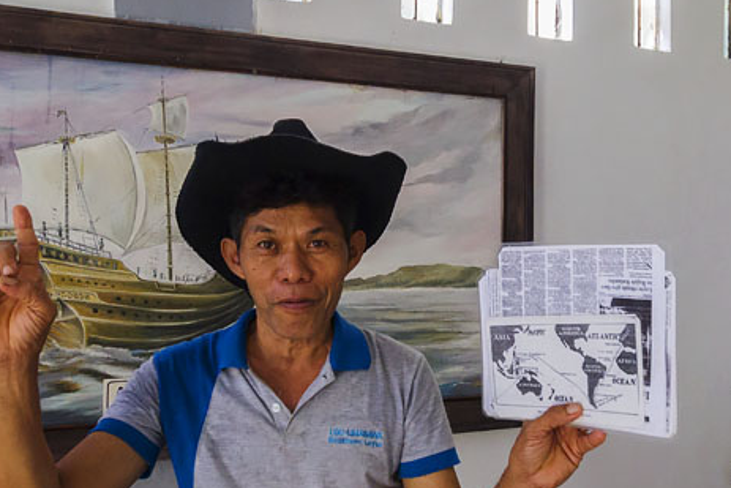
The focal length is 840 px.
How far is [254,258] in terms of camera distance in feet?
4.56

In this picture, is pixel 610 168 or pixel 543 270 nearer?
pixel 543 270

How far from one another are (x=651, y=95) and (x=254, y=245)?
300 centimetres

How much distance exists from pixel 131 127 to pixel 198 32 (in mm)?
413

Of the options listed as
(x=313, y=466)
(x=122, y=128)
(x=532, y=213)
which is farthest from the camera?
(x=532, y=213)

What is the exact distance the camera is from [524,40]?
11.8 ft

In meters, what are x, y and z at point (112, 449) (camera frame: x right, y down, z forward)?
(-0.39, 0.32, 1.33)

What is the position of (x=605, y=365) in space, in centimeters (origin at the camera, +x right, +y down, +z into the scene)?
(38, 19, 129)

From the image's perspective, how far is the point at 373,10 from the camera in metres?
3.35

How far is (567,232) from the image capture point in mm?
3654

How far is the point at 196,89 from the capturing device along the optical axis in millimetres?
3045

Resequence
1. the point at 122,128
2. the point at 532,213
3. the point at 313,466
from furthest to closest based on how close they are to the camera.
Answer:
the point at 532,213 → the point at 122,128 → the point at 313,466

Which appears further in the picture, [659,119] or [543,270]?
[659,119]

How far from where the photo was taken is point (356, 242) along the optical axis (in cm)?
149

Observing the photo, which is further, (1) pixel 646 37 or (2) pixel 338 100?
(1) pixel 646 37

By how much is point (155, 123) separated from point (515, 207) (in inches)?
57.5

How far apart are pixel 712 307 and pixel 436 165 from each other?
162 cm

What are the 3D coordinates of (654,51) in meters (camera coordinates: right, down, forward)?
(1.35, -0.90, 3.88)

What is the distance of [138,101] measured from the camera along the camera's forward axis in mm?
2967

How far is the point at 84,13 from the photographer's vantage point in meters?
2.94

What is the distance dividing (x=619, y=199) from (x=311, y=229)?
2713 millimetres

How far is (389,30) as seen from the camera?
11.1 ft

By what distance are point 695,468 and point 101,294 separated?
2.81m
